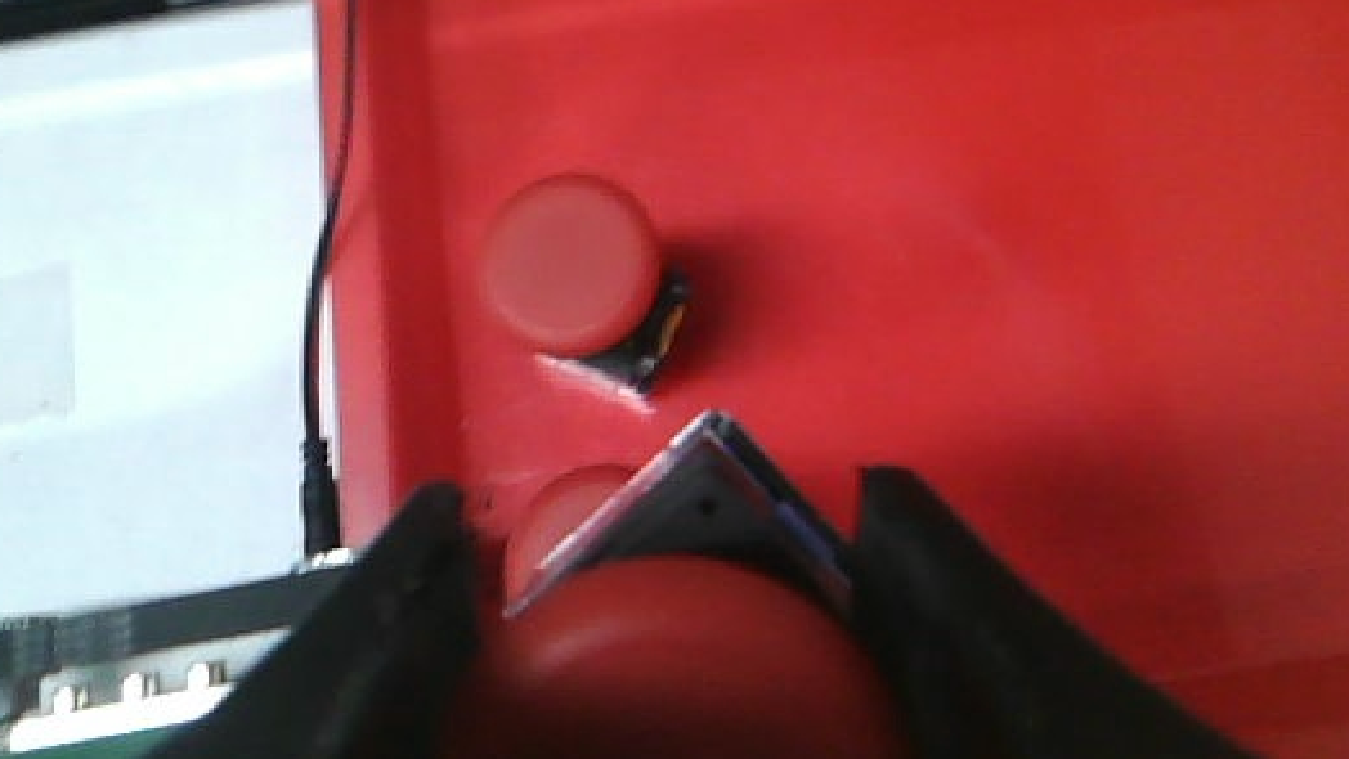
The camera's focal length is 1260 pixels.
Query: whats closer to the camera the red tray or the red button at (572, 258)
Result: The red button
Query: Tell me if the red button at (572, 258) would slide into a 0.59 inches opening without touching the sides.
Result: No
